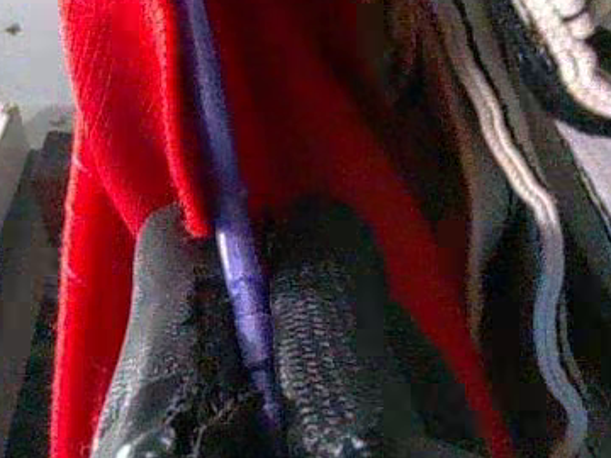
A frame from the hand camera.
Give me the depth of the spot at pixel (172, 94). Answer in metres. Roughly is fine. The depth is 0.08 metres.
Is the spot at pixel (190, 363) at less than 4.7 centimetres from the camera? No
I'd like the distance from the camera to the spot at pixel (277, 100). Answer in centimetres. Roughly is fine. About 10 centimetres.
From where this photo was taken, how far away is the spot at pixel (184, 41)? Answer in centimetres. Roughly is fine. Looks like 8 centimetres.
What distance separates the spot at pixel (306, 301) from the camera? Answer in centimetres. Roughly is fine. It's about 7 centimetres away.
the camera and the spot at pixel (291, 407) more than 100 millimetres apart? No
